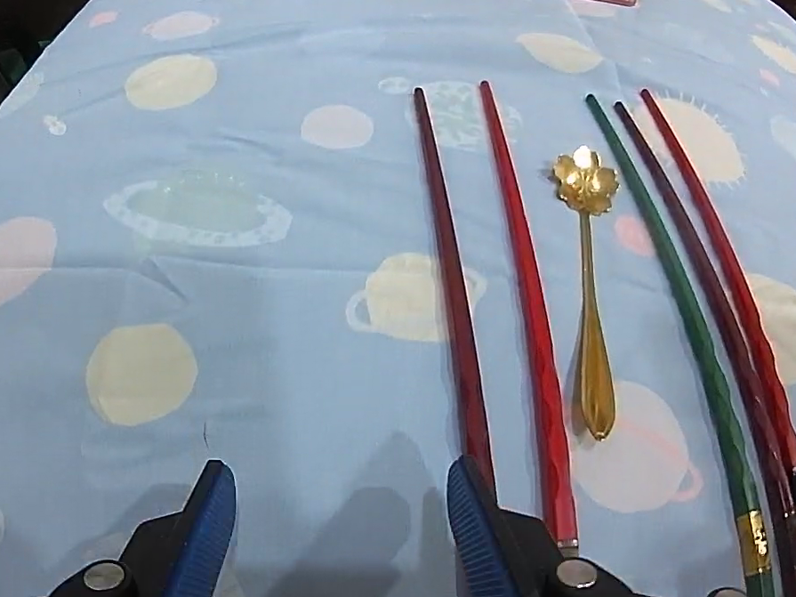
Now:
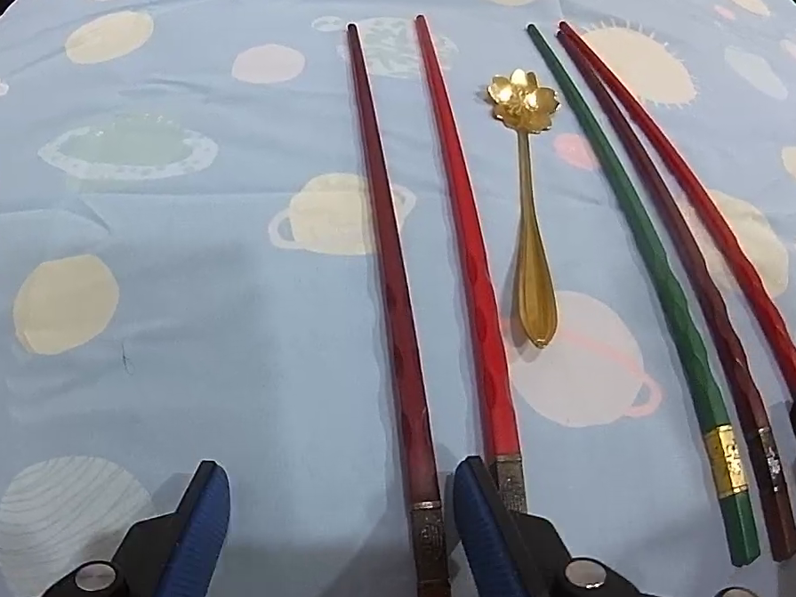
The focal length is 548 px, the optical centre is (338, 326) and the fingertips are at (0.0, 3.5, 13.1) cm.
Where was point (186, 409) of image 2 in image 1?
[268, 490]
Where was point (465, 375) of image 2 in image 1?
[531, 467]
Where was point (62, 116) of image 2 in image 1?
[126, 165]
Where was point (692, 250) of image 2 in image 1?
[734, 334]
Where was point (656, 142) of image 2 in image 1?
[706, 221]
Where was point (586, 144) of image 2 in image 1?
[643, 227]
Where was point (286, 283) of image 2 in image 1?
[366, 369]
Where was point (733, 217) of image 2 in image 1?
[774, 301]
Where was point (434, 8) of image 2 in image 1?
[498, 73]
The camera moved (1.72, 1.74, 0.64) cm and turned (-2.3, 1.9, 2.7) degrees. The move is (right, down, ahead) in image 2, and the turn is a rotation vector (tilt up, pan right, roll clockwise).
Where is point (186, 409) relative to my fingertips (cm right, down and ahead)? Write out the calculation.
Match in image 1: (268, 490)
Lens distortion: small
With the camera's turn undone = (268, 490) rotated by (2.3, -1.9, -2.7) degrees = (258, 470)
Shift in x = 258 - 186 = 72 px
Pixels from centre = 258 - 338 = -80 px
Depth = (focal length × move right - pixels from centre × move ahead) / shift = (548 × 1.72 - (-80) × 0.64) / 72 = (942.56 - (-51.2)) / 72 = 993.76 / 72 = 13.8 cm
Right of the camera ≈ -4.0 cm
Down from the camera ≈ 2.2 cm
From the fingertips = (right, down, depth) - fingertips = (-4.0, 2.2, 13.8) - (0.0, 3.5, 13.1) = (-4.0, -1.3, 0.7) cm
Between the fingers? maybe
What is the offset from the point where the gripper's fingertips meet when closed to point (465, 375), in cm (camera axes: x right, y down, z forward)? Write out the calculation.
Match in image 1: (531, 467)
Lens distortion: too large to triangulate
Depth by eye ≈ 13.8 cm
Right of the camera = (x - centre x) × depth / focal length = (465 - 338) × 13.8 / 548 = 3.2 cm
Down from the camera = (y - centre y) × depth / focal length = (375 - 326) × 13.8 / 548 = 1.2 cm
From the fingertips = (right, down, depth) - fingertips = (3.2, 1.2, 13.8) - (0.0, 3.5, 13.1) = (3.2, -2.3, 0.7) cm
Between the fingers? no
